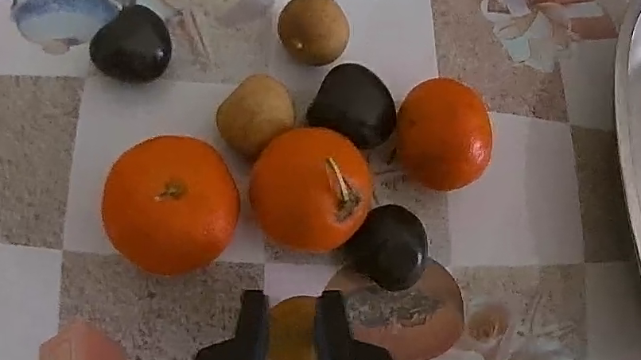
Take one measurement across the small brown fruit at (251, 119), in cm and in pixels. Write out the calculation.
Actual size ≈ 2.5 cm
Edge pixels: (227, 144), (285, 86)
Apparent size = √((285 - 227)² + (144 - 86)²) = 82 px
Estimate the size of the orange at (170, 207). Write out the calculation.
Actual size ≈ 3.8 cm
Edge pixels: (164, 275), (177, 136)
Apparent size = √((177 - 164)² + (275 - 136)²) = 140 px
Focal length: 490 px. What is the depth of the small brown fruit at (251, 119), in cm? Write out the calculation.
Depth = focal length × actual size / apparent size = 490 × 2.5 / 82 = 14.9 cm
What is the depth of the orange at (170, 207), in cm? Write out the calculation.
Depth = focal length × actual size / apparent size = 490 × 3.8 / 140 = 13.3 cm
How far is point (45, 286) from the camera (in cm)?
14.1
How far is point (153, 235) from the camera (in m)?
0.12
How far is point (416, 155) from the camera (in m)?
0.15
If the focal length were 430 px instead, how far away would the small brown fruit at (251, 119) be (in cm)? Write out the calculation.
Depth = focal length × actual size / apparent size = 430 × 2.5 / 82 = 13.1 cm
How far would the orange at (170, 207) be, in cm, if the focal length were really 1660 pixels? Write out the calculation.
Depth = focal length × actual size / apparent size = 1660 × 3.8 / 140 = 45.1 cm
